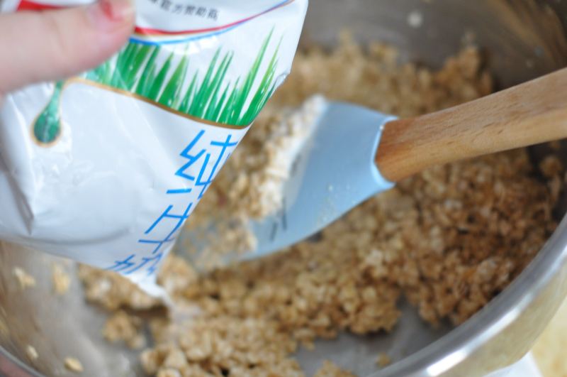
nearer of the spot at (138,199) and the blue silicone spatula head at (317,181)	The spot at (138,199)
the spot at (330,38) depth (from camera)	39.9 centimetres
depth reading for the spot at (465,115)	28.6 centimetres
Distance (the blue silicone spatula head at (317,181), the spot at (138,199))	9.1 centimetres
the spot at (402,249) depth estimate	34.1 centimetres
